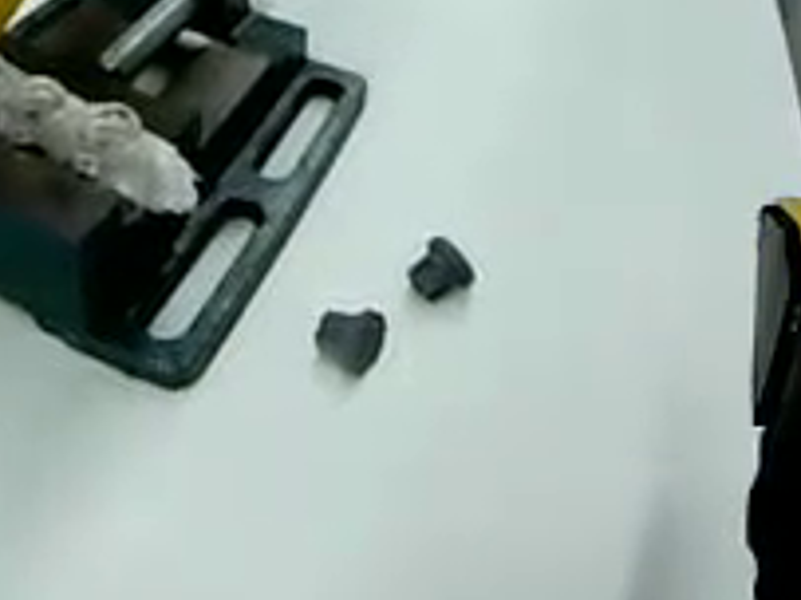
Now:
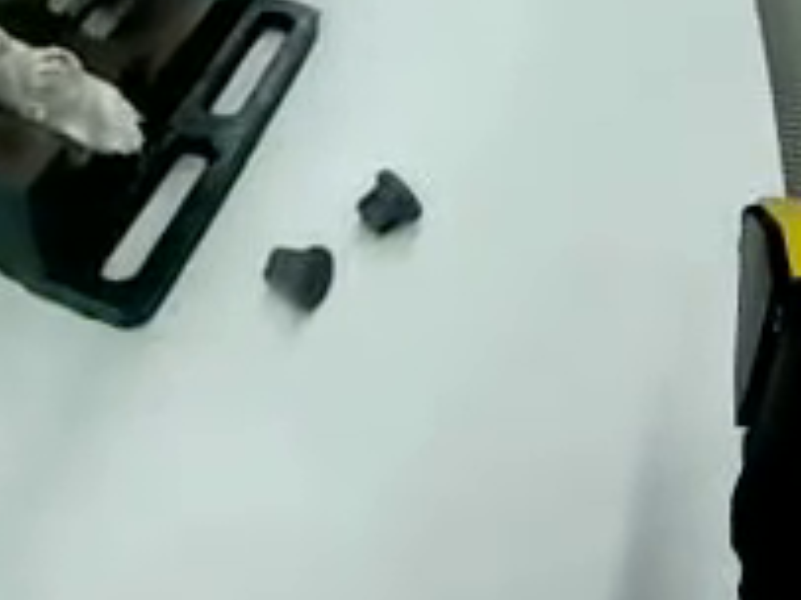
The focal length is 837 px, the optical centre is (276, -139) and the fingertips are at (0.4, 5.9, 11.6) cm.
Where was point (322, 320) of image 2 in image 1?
[372, 384]
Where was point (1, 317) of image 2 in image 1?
[41, 371]
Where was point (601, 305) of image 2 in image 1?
[642, 368]
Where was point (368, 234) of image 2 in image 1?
[419, 300]
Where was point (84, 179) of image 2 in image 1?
[134, 237]
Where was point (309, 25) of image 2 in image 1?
[358, 93]
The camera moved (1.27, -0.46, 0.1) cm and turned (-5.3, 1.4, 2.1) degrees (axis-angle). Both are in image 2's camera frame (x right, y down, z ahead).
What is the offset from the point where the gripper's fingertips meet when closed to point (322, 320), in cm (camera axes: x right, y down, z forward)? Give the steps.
In image 1: (372, 384)
Lens distortion: too large to triangulate
Depth by eye ≈ 20.3 cm
Right of the camera ≈ 1.3 cm
Down from the camera ≈ 12.5 cm
From the fingertips = (right, down, depth) − fingertips = (1.3, 12.5, 20.3) − (0.4, 5.9, 11.6) = (0.9, 6.6, 8.7) cm
Between the fingers? no
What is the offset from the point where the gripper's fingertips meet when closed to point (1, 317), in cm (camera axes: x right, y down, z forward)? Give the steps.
In image 1: (41, 371)
Lens distortion: too large to triangulate
Depth by eye ≈ 19.3 cm
Right of the camera ≈ -7.4 cm
Down from the camera ≈ 12.3 cm
From the fingertips = (right, down, depth) − fingertips = (-7.4, 12.3, 19.3) − (0.4, 5.9, 11.6) = (-7.8, 6.4, 7.7) cm
Between the fingers? no
